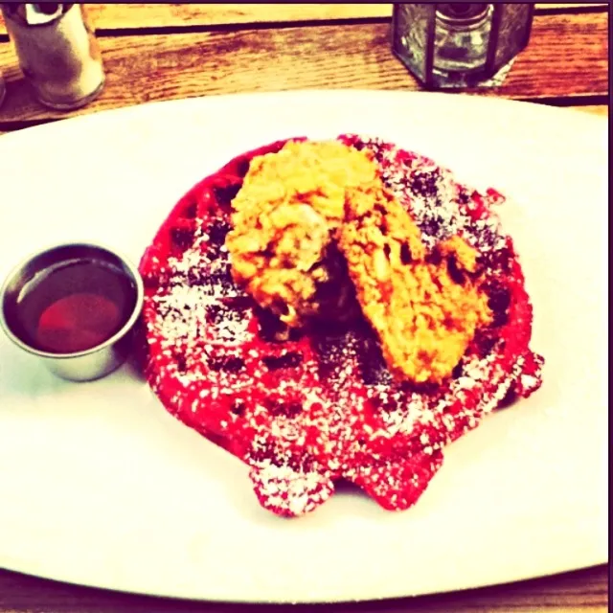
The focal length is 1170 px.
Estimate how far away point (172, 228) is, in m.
0.58
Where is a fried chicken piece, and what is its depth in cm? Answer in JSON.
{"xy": [411, 287], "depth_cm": 52.7}
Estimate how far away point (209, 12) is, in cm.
73.6
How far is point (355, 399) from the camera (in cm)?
52.4
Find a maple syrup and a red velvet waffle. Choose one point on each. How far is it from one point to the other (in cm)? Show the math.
Maple syrup: pixel (75, 306), depth ≈ 55.4 cm
Red velvet waffle: pixel (327, 371), depth ≈ 53.3 cm
Gap across the image ≈ 12.2 cm
Depth gap = 55.4 - 53.3 = 2.1 cm
Straight-line distance = √(gap across the image² + depth gap²) = √(12.2² + 2.1²) = 12.4 cm
